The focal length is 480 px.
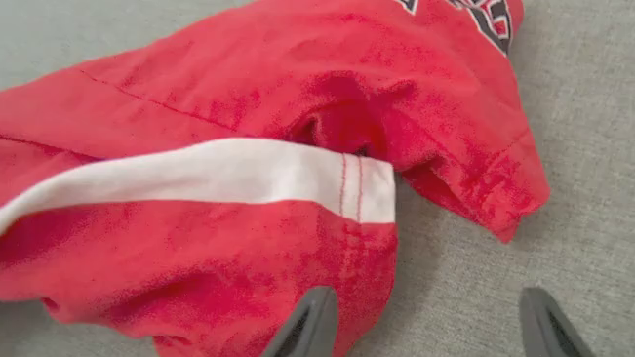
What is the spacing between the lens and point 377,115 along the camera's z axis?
5.88 inches

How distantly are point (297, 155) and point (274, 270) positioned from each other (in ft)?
0.110

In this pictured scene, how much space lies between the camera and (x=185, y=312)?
144mm

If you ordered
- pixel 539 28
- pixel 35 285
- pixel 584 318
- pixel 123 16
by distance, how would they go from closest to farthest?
pixel 584 318 → pixel 35 285 → pixel 539 28 → pixel 123 16

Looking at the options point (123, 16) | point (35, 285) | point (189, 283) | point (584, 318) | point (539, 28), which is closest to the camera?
point (584, 318)

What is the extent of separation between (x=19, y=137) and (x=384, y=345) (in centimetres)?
15.0

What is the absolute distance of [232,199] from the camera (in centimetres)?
14.3

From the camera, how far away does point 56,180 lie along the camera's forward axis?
0.157 metres

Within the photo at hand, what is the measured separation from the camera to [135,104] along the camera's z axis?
189 mm

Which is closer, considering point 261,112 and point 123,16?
point 261,112

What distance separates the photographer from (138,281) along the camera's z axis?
0.475ft

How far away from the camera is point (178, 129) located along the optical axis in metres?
0.170

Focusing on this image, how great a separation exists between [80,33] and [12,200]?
0.204 meters

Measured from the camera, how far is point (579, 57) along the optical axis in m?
0.177

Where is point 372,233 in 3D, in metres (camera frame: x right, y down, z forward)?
(0.015, 0.016, 0.138)

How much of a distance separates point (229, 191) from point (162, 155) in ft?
0.073

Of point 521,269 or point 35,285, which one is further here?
point 35,285

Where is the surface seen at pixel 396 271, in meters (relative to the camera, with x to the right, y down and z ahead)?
(0.025, 0.030, 0.153)

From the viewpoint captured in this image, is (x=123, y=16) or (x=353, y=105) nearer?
(x=353, y=105)

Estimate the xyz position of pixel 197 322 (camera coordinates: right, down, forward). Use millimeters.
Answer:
(-33, 41, 142)

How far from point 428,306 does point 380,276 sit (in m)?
0.019

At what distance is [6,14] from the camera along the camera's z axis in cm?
44.9

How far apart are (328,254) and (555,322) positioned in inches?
2.55
